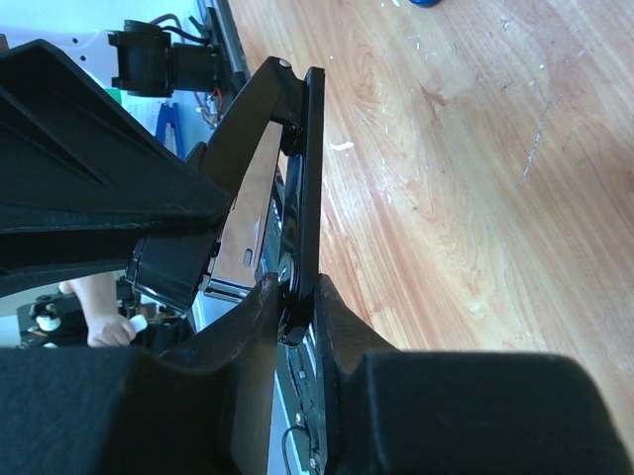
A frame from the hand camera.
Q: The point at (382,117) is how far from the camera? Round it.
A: approximately 0.27 m
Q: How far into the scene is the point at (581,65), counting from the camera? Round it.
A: approximately 0.16 m
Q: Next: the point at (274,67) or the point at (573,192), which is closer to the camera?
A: the point at (573,192)
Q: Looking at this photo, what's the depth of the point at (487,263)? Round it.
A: approximately 0.20 m
